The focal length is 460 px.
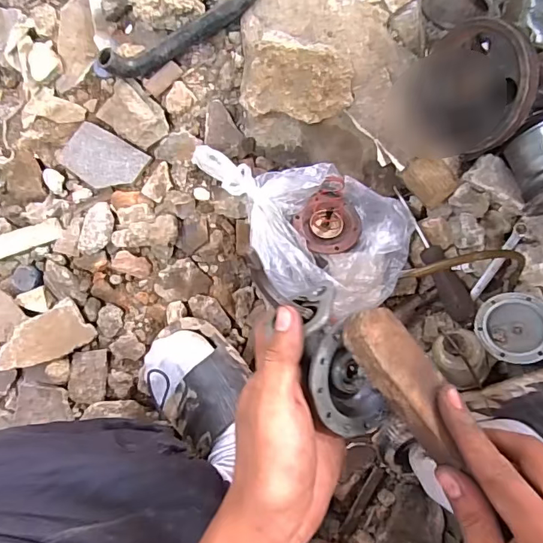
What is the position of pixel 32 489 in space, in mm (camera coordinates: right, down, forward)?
(-170, 155, 332)

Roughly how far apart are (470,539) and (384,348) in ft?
0.38

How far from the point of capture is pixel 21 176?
0.57 m

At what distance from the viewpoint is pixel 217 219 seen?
0.57 meters

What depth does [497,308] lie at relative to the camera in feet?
1.74

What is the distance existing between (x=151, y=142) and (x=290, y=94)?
0.18 meters

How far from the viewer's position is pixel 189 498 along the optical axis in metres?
0.38

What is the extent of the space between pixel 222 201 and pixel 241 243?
5.5cm

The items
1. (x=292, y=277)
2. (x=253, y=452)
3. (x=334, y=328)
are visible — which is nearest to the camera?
(x=253, y=452)

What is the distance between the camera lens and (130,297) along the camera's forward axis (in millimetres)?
569

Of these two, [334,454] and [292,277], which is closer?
[334,454]

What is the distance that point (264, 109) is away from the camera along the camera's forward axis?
1.744 feet

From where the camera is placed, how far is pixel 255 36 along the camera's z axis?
1.851ft

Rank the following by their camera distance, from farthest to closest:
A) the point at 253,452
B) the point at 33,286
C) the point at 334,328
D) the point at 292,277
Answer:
the point at 33,286 > the point at 292,277 > the point at 334,328 > the point at 253,452

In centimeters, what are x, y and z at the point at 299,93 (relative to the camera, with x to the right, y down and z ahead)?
(3.2, -20.2, 52.0)

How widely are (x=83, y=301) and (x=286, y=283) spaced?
0.828ft

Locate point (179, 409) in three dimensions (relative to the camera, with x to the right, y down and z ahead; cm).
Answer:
(-10.0, 14.9, 50.9)

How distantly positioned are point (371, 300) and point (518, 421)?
0.18 metres

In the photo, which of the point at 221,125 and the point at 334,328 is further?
the point at 221,125

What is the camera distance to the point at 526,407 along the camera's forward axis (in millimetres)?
475

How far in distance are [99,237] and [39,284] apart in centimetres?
10.2

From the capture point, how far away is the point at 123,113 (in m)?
0.56

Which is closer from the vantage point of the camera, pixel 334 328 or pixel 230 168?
pixel 334 328
